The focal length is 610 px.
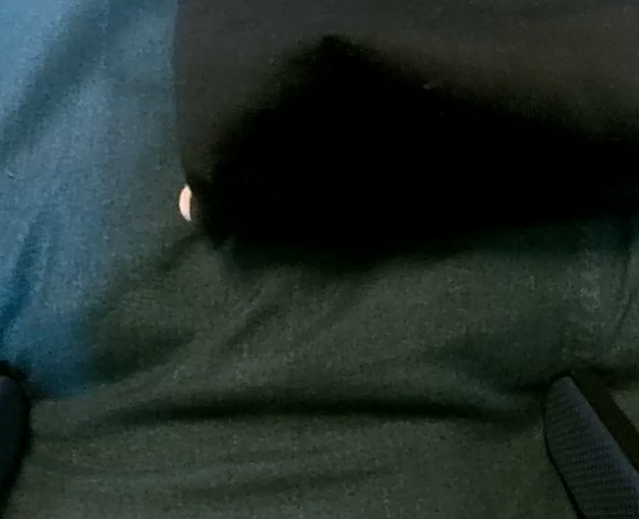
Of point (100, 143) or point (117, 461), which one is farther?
point (100, 143)

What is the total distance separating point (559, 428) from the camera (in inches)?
3.72

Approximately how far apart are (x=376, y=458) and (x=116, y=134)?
7.8 centimetres

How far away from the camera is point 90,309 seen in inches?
3.80

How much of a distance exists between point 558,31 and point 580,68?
0.010 meters

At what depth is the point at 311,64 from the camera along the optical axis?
89 millimetres

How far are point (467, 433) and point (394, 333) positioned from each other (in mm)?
22

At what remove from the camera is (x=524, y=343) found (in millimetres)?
98

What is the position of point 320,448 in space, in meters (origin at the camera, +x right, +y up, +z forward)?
(0.000, -0.030, 0.093)

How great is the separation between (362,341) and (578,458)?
0.135ft

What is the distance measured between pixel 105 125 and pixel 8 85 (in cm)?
2.8

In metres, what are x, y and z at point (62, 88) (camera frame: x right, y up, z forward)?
(-0.055, 0.036, 0.118)

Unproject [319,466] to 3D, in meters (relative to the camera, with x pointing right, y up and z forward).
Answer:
(0.000, -0.033, 0.091)

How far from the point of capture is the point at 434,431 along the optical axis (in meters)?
0.096

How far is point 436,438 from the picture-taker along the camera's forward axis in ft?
0.314

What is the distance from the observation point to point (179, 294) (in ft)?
0.327

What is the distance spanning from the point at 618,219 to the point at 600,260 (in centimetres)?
1.2

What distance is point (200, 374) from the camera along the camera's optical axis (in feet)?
0.313

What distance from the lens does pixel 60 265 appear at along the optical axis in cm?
9.9
